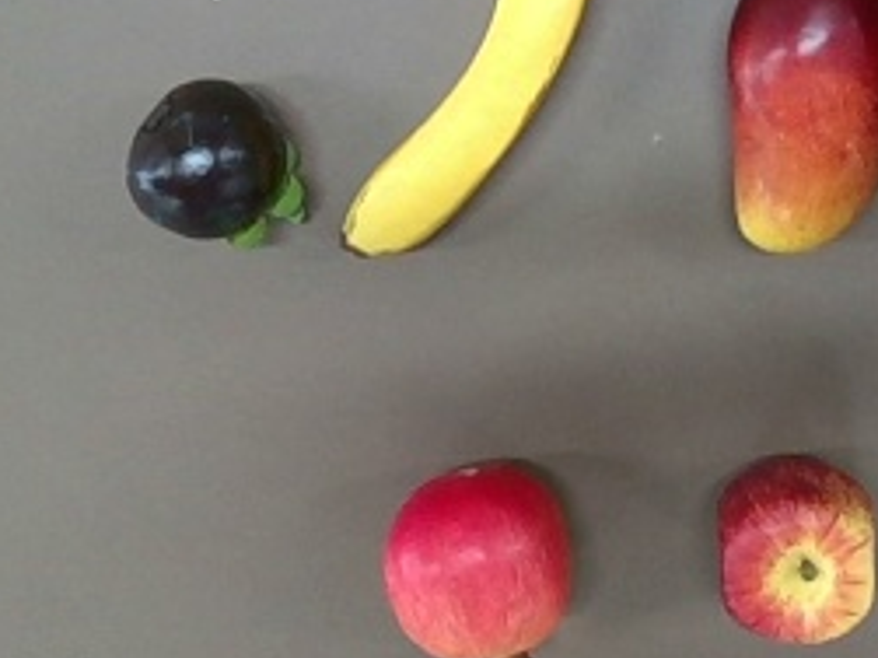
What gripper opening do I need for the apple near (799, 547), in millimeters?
Best guess: 61mm.
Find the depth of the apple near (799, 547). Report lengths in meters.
Its depth is about 0.526m.
